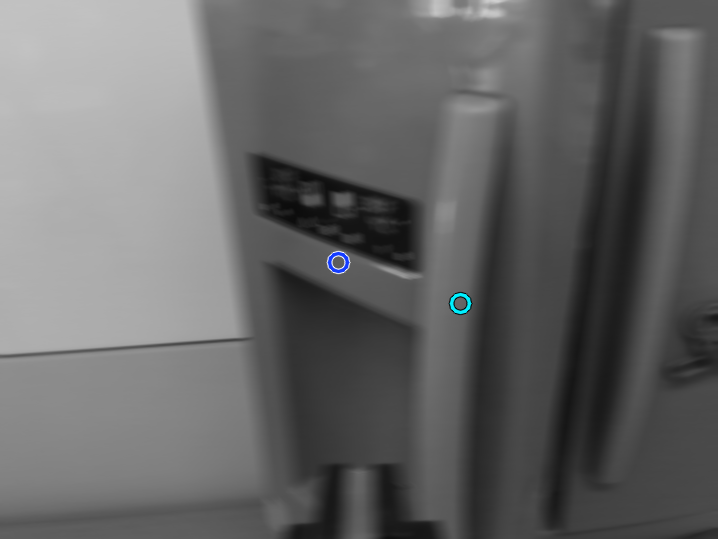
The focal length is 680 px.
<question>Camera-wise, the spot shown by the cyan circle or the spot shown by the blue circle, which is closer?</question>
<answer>The spot shown by the cyan circle.</answer>
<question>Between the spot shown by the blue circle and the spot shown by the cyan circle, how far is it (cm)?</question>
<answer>Approx. 7.7 cm.</answer>
